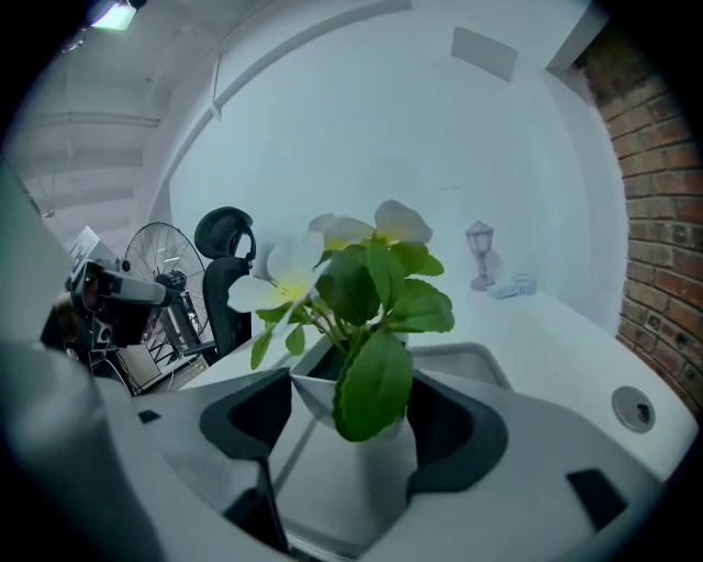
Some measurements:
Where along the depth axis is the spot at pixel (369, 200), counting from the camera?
50.7 centimeters
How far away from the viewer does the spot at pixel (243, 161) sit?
62.2 centimeters
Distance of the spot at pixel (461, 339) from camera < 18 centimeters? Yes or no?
no
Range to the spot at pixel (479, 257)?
38.9 centimeters
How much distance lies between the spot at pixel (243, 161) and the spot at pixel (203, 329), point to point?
101.9 centimeters
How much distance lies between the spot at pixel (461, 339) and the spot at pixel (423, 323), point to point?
21.8 centimeters
